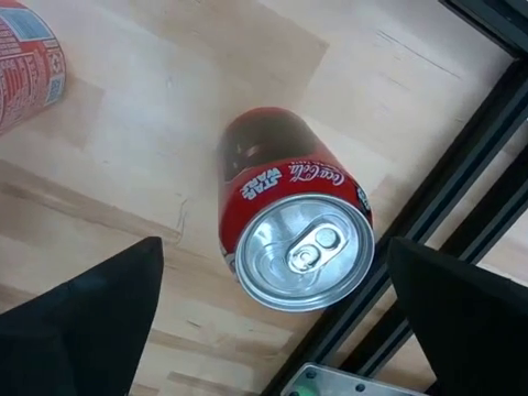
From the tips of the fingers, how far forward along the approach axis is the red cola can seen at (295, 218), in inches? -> About 1.0 in, forward only.
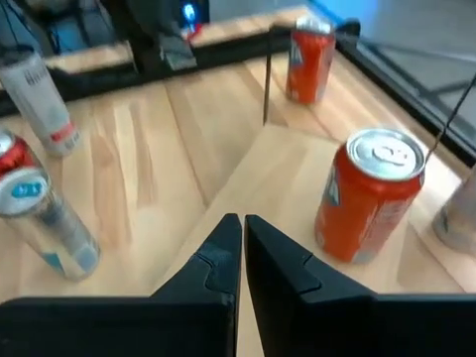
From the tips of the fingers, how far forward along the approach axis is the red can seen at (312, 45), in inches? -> About 15.9 in, forward only.
